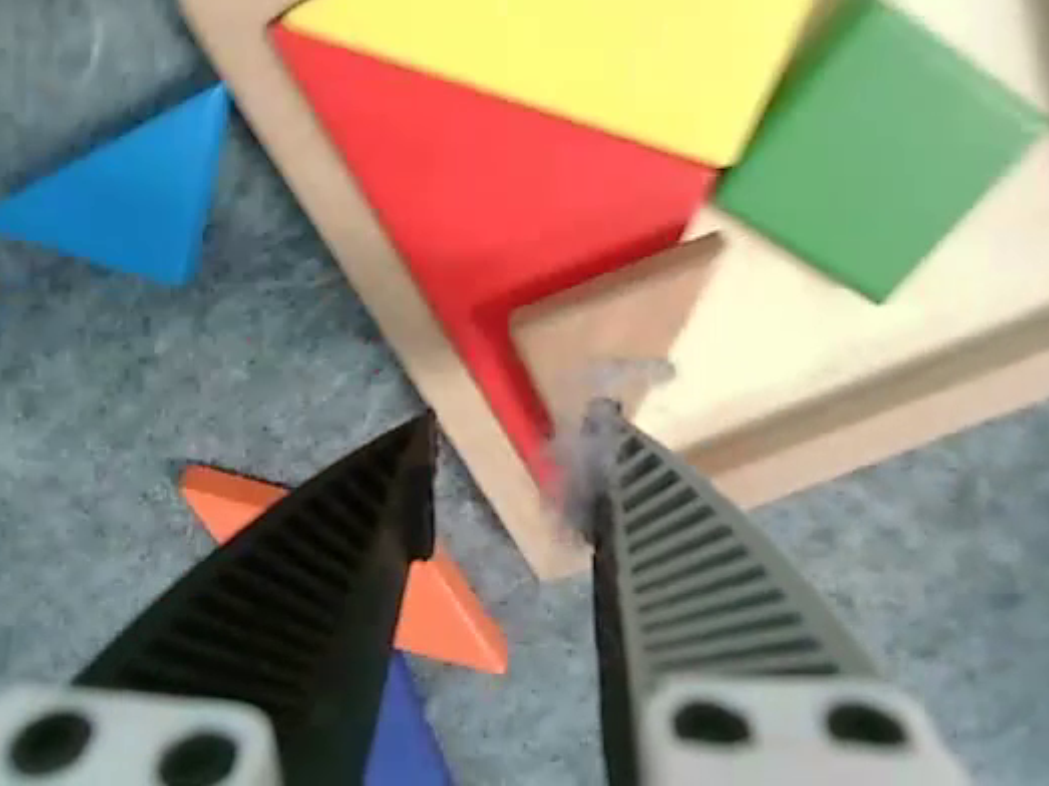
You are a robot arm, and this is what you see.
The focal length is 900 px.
(1) Would it be false to say the green square is to the right of the blue triangle near (125, 195) from the camera's view? Answer in JSON.
Solution: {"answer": "no"}
(2) If this photo were printed on thin paper and held up to a light, would the red triangle near (478, 187) look to the left or right of the blue triangle near (125, 195) when seen from the front? Answer in JSON.
Solution: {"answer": "right"}
(3) To increase the gap between the orange triangle near (436, 612) and the green square by moving only the orange triangle near (436, 612), do I sweep it right or left in the image? Answer in JSON.
Solution: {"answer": "left"}
